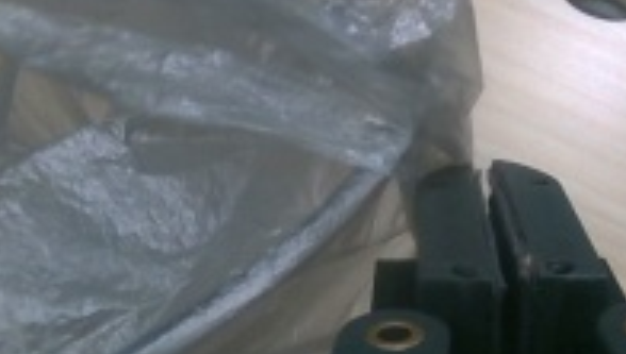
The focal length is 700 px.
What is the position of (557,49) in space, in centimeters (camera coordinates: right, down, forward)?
(12.2, -6.4, 33.3)

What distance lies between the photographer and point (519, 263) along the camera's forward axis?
8.1cm

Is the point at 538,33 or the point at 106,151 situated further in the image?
the point at 538,33

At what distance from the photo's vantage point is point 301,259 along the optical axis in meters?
0.11

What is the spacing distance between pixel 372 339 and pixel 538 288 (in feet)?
0.07

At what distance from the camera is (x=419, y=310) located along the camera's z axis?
7.9 cm

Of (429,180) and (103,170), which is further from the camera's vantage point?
(103,170)

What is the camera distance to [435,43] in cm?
14.9

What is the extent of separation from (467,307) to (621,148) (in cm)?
24.7

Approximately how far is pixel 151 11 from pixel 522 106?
185 mm

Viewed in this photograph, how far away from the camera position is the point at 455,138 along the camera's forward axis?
0.449 feet

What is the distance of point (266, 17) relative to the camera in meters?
0.17

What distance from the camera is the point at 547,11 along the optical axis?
0.35m

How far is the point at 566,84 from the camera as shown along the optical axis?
1.045ft

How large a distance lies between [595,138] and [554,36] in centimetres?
6.9

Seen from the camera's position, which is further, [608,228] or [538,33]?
[538,33]

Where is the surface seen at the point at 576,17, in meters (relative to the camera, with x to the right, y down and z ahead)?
(0.138, -0.084, 0.348)
